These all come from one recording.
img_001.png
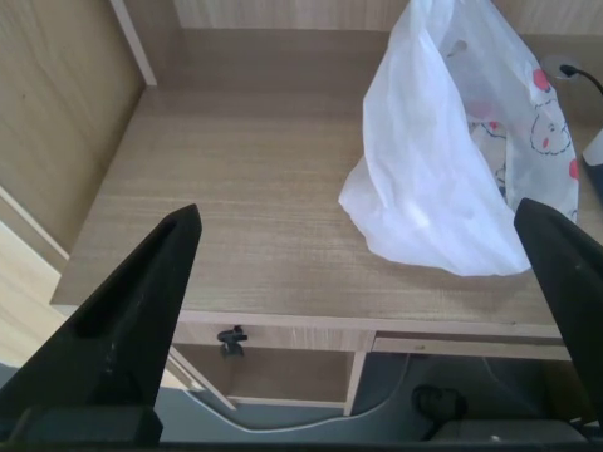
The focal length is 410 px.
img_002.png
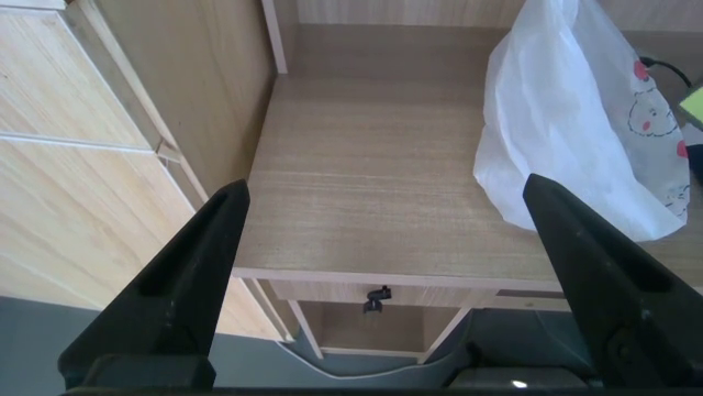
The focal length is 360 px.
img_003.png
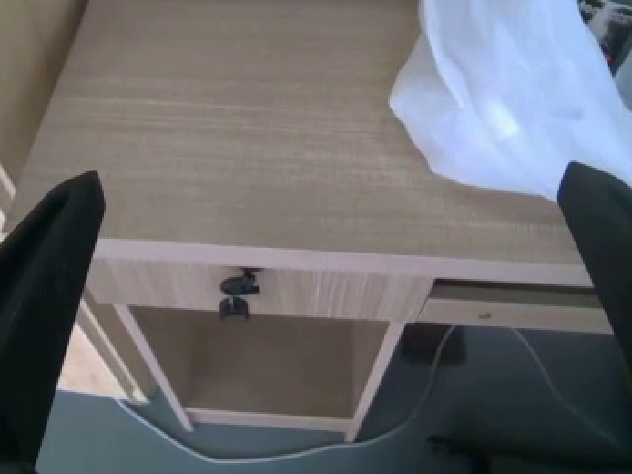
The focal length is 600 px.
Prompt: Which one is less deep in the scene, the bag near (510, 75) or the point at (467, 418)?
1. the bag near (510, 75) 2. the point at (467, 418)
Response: 1

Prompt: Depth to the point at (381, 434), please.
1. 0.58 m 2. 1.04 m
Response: 2

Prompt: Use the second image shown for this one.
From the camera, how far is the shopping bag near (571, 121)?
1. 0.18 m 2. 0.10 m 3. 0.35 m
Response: 3

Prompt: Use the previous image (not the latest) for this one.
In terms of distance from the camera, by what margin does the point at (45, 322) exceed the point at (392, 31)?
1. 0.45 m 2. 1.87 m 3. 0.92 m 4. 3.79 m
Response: 1

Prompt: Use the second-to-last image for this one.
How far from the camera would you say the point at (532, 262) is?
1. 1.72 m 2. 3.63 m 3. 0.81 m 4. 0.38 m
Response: 4

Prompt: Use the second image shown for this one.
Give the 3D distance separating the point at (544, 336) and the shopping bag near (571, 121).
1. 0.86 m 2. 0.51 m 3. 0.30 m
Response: 1

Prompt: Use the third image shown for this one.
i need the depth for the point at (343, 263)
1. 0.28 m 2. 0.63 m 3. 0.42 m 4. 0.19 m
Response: 3

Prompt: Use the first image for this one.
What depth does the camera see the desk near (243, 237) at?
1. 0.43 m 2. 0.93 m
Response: 1

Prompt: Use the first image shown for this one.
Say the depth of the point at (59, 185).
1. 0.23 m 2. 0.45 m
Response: 2

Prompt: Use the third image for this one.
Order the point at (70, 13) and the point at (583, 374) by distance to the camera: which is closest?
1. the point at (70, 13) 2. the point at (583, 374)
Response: 1

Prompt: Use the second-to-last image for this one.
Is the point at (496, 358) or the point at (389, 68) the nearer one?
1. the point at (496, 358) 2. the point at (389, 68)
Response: 2

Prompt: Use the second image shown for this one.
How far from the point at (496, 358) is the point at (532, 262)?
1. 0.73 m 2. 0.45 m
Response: 1

